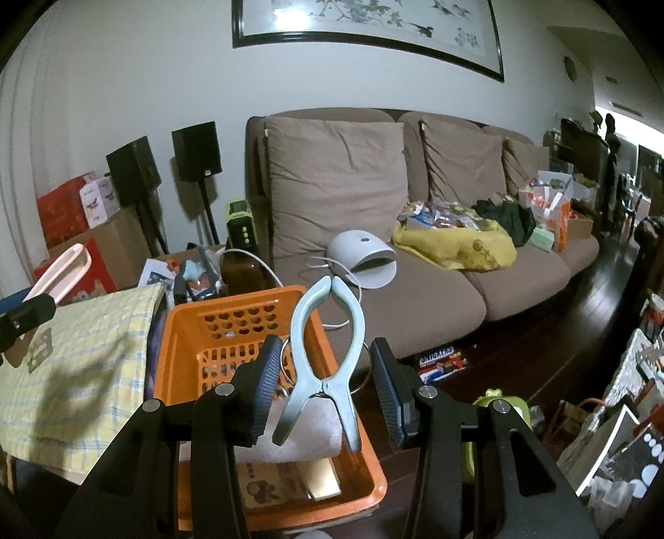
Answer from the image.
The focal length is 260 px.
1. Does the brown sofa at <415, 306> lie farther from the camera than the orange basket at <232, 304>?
Yes
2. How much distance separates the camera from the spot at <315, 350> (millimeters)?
342 millimeters
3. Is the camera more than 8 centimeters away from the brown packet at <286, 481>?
Yes
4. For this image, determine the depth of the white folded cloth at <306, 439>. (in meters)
0.171 meters
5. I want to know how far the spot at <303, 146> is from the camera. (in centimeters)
82.3 centimeters
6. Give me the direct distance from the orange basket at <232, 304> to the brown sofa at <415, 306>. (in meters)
0.444 meters
